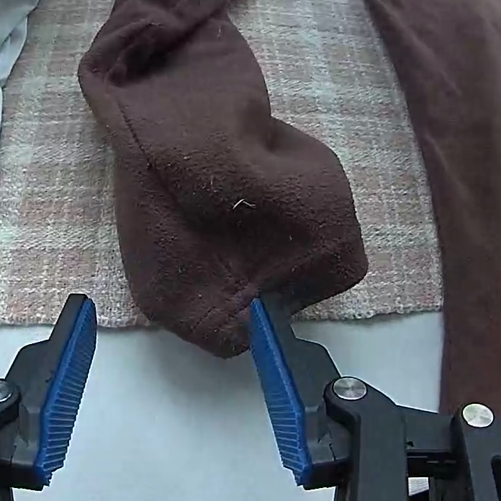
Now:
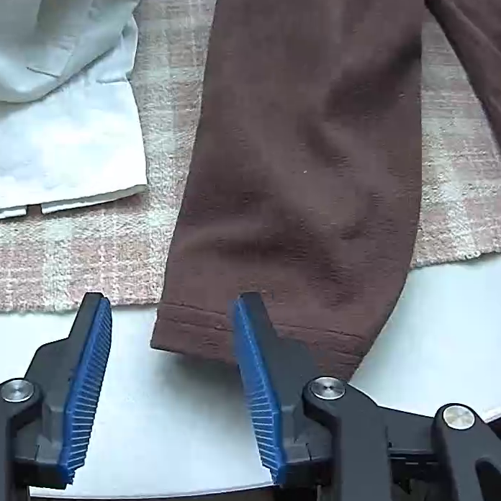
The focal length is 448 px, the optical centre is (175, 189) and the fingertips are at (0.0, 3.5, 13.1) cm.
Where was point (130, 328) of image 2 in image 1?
out of view
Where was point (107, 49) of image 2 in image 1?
out of view
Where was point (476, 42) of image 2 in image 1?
[420, 66]
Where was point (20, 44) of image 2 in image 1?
out of view
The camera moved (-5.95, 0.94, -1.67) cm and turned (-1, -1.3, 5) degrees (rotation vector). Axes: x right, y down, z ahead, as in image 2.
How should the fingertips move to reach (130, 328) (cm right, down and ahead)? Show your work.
Match in image 1: out of view, so can't triangulate
Estimated depth ~ 17.4 cm
Right of the camera ~ -1.8 cm
Down from the camera ~ 5.6 cm
From the fingertips = (right, down, depth) - fingertips = (-1.8, 5.6, 17.4) - (0.0, 3.5, 13.1) = (-1.8, 2.1, 4.3) cm
Between the fingers? no
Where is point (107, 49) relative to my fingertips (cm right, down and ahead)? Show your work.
Match in image 1: out of view, so can't triangulate
Estimated depth ~ 22.2 cm
Right of the camera ~ -3.5 cm
Down from the camera ~ -7.2 cm
From the fingertips = (right, down, depth) - fingertips = (-3.5, -7.2, 22.2) - (0.0, 3.5, 13.1) = (-3.5, -10.7, 9.1) cm
Between the fingers? no
